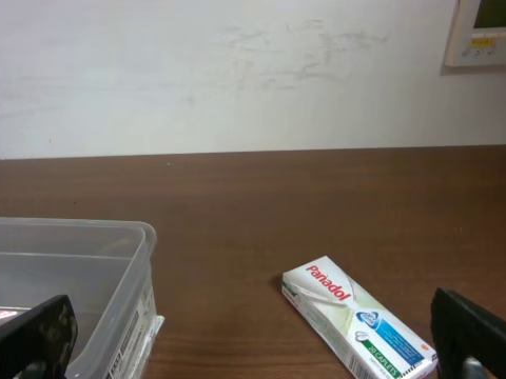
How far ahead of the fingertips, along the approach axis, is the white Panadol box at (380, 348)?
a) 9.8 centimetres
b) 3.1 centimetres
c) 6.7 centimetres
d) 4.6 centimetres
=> a
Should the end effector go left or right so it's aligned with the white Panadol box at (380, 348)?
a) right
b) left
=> a
